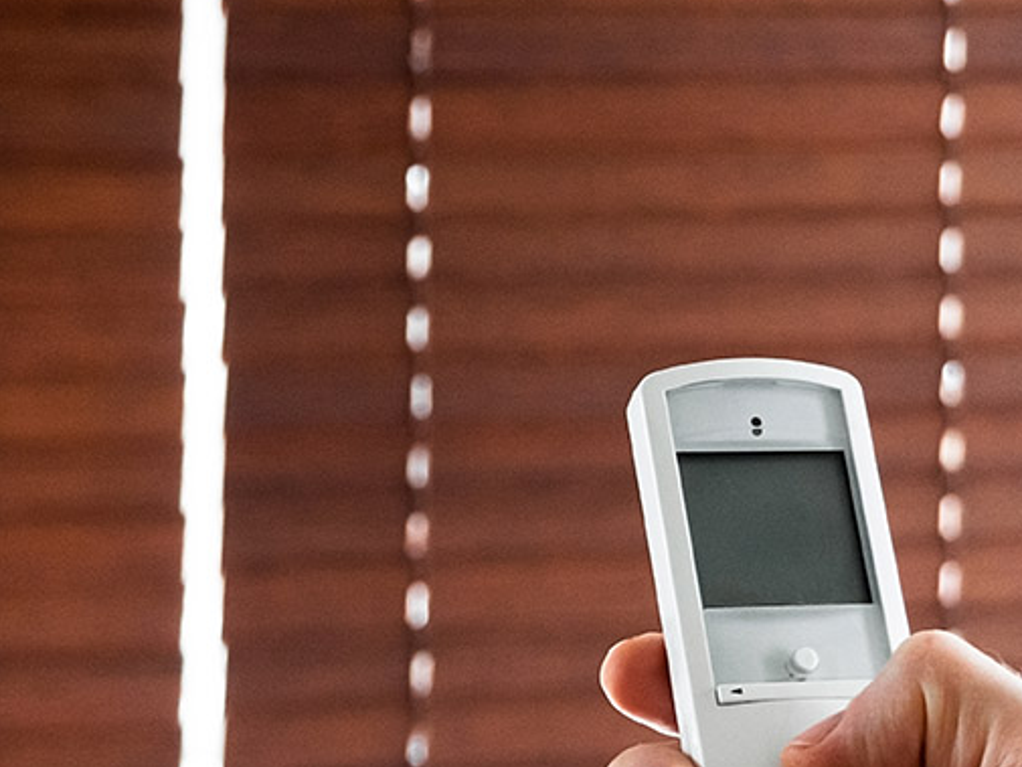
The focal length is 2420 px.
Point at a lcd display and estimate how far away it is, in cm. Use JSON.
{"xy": [774, 529], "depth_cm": 49.0}
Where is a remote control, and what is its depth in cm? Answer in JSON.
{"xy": [778, 674], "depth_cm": 47.9}
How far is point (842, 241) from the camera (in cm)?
63.6
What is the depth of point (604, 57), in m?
0.626
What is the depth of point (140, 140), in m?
0.609
